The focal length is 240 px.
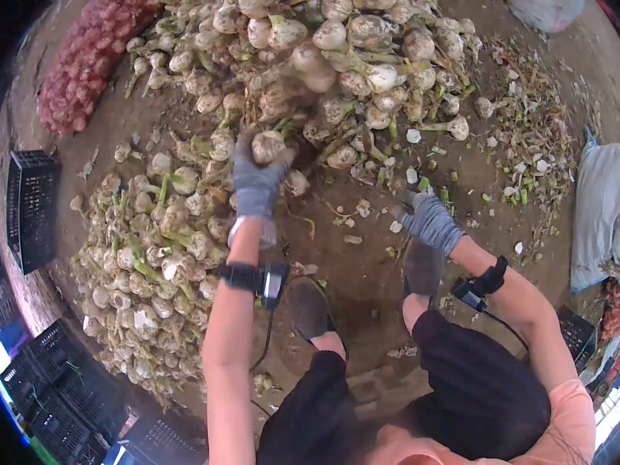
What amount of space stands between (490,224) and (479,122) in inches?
9.91

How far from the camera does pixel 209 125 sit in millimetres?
462

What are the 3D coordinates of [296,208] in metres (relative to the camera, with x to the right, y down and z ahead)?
(-0.029, -0.050, 0.496)

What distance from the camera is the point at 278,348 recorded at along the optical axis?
0.59 meters

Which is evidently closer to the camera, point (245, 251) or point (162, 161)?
point (245, 251)

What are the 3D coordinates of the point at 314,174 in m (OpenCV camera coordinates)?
(0.009, -0.118, 0.471)

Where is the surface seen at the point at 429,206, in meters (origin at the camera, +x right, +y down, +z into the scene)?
(0.180, -0.040, 0.326)

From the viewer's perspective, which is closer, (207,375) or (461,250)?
(207,375)

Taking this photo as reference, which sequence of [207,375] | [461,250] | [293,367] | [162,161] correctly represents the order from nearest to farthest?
[207,375] < [461,250] < [162,161] < [293,367]

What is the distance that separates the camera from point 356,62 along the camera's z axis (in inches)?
10.27

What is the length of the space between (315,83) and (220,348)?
395mm

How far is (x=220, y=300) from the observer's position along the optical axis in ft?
0.98

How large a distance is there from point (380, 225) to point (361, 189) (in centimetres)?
8.9

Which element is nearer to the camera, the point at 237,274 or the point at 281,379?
the point at 237,274

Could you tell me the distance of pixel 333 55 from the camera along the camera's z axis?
246 mm

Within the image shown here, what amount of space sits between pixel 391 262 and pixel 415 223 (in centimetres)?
19.1

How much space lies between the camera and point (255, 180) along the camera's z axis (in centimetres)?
32.6

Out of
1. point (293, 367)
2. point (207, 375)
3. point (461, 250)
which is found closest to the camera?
point (207, 375)

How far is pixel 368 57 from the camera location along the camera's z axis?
0.914 ft

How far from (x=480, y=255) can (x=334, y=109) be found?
1.081ft

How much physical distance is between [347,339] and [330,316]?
9.7 cm

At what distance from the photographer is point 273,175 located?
13.09 inches

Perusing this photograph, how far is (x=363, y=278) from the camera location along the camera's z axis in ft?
1.71
